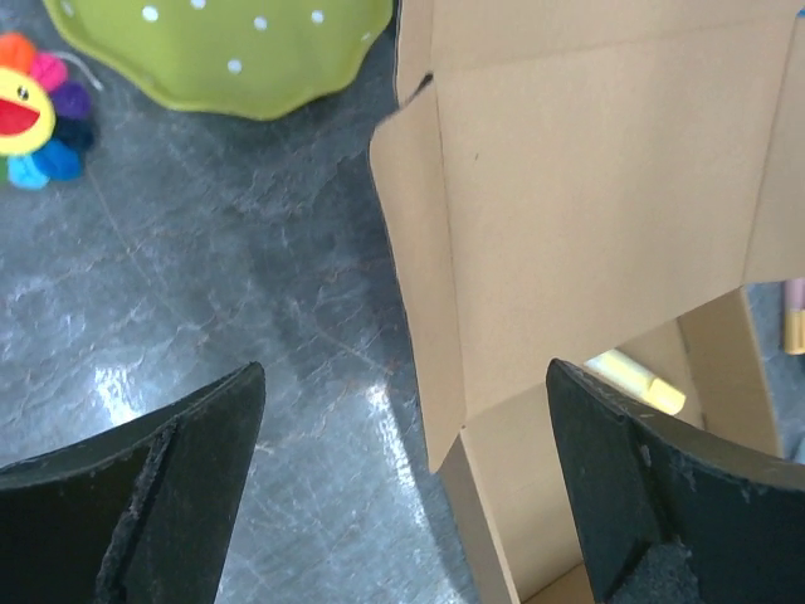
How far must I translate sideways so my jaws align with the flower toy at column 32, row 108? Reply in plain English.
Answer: The lateral move that lines the hand up with the flower toy at column 32, row 108 is 17.7 cm to the left.
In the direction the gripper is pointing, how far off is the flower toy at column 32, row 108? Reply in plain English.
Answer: In the pointing direction, the distance still to close between the jaws and the flower toy at column 32, row 108 is 13.8 cm.
